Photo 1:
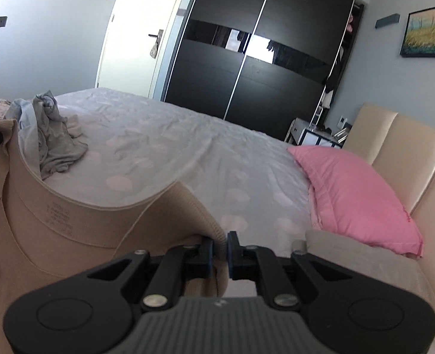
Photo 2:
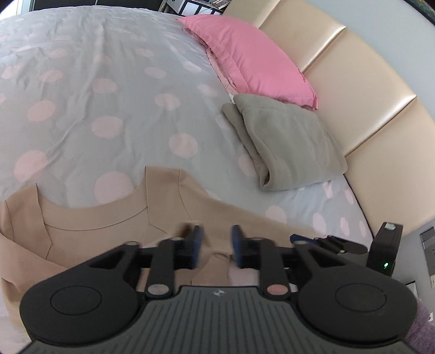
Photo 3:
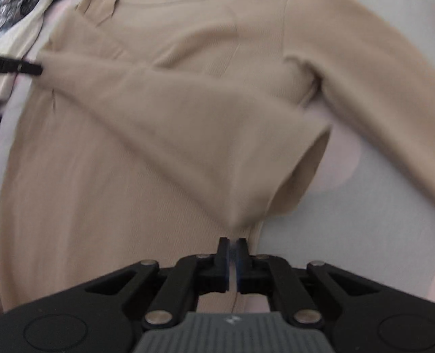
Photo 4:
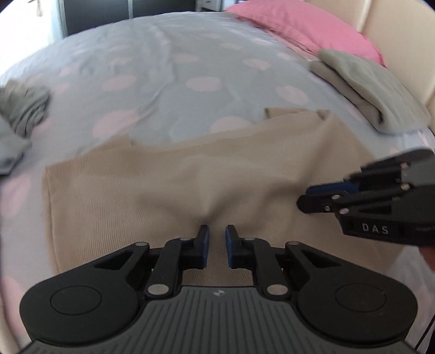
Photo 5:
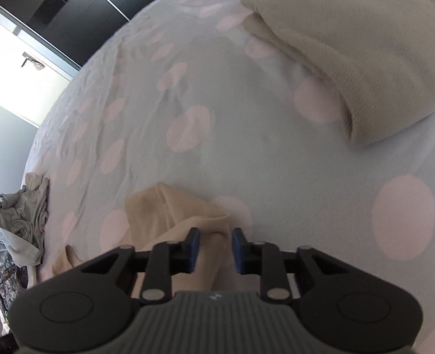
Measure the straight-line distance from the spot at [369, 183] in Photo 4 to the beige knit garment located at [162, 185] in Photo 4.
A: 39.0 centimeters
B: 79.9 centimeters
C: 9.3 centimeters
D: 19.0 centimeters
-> D: 19.0 centimeters
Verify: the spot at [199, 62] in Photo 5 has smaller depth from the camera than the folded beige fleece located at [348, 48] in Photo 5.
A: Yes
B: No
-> B: No
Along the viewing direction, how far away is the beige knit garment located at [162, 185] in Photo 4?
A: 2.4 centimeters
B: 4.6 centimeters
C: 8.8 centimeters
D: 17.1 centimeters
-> D: 17.1 centimeters
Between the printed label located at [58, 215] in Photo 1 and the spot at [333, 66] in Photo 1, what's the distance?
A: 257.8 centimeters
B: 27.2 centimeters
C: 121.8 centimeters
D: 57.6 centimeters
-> A: 257.8 centimeters
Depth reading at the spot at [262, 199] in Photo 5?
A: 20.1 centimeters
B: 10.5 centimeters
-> A: 20.1 centimeters
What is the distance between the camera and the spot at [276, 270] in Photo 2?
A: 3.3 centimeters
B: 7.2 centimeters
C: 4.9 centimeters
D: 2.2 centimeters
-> B: 7.2 centimeters
